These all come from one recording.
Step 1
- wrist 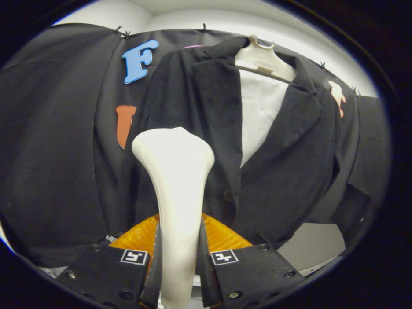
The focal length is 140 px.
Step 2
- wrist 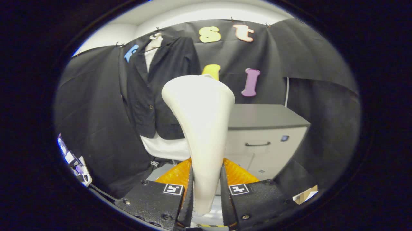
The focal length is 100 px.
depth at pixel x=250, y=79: 0.60 meters
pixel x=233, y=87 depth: 0.63 meters
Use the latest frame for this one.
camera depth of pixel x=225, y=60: 0.55 meters
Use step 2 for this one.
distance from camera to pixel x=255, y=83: 0.60 meters
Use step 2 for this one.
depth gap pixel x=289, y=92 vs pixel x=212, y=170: 0.50 meters
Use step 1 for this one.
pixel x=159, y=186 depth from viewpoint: 0.12 meters
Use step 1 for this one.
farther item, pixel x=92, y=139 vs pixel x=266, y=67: pixel x=92, y=139
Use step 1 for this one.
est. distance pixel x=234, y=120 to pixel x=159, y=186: 0.14 meters
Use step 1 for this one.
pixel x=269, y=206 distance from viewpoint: 0.21 meters
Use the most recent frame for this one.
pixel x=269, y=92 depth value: 0.61 meters
